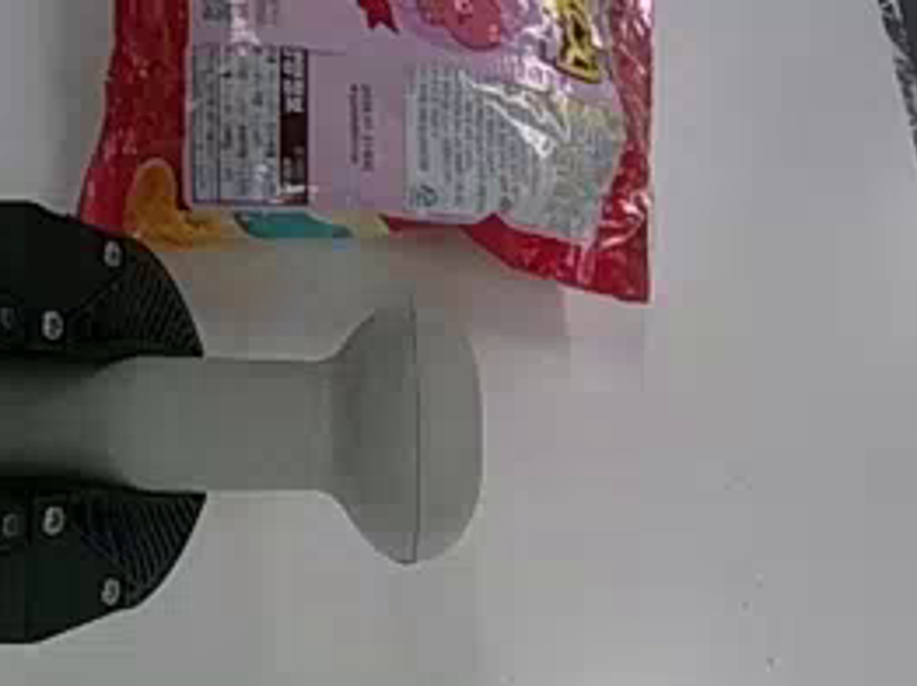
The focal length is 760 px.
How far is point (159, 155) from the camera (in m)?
0.266
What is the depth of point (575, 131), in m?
0.305
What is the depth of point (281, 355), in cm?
29.9
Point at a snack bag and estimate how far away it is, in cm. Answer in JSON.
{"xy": [320, 117], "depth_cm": 26.7}
